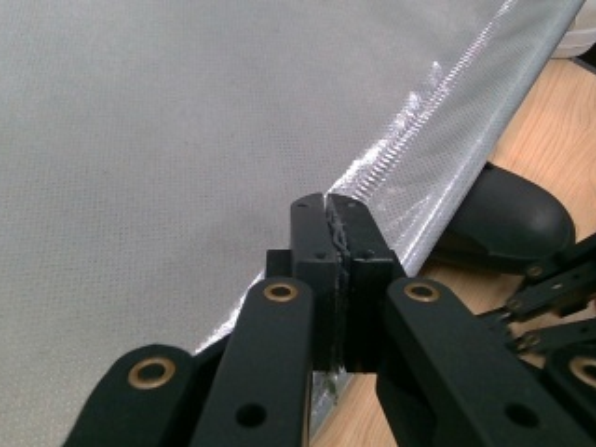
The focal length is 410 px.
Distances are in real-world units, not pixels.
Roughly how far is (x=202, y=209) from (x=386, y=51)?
10.1 centimetres

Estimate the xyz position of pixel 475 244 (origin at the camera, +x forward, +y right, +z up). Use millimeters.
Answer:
(292, 127, -15)

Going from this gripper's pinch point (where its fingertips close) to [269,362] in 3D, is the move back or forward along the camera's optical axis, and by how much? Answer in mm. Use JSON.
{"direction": "back", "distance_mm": 55}

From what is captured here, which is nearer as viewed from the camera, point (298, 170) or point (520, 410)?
point (520, 410)

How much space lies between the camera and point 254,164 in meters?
0.15

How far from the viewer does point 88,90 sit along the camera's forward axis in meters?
0.15

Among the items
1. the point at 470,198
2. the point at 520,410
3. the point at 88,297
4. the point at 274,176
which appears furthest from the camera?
the point at 470,198

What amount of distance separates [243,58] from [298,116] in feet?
0.11

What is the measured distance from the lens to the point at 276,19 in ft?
0.56

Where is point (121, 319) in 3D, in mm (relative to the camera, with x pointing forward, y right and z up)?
(111, -49, -27)

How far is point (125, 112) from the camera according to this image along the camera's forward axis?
0.488 ft

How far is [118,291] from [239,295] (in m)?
0.04

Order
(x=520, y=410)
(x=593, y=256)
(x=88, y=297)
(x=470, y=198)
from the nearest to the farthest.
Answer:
(x=520, y=410) → (x=88, y=297) → (x=593, y=256) → (x=470, y=198)

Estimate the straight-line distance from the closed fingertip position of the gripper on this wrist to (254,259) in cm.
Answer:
2.8

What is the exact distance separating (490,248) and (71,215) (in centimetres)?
26.8

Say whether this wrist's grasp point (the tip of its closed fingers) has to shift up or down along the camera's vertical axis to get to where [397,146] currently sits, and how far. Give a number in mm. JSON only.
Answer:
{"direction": "up", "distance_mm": 30}

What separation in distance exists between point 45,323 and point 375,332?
0.09 m

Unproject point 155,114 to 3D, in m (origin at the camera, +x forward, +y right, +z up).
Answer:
(0.150, -0.054, 0.041)

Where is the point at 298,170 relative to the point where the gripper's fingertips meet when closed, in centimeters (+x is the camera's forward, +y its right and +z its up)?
(3.7, -0.6, 2.1)

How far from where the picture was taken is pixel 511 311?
22.7 centimetres

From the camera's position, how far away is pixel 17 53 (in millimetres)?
146

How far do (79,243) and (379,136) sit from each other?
0.360 ft

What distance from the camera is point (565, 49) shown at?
0.45 metres

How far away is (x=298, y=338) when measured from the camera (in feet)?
0.20

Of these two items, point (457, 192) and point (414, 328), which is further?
point (457, 192)

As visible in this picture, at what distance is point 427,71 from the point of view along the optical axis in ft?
0.54

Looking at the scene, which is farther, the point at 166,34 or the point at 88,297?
the point at 166,34
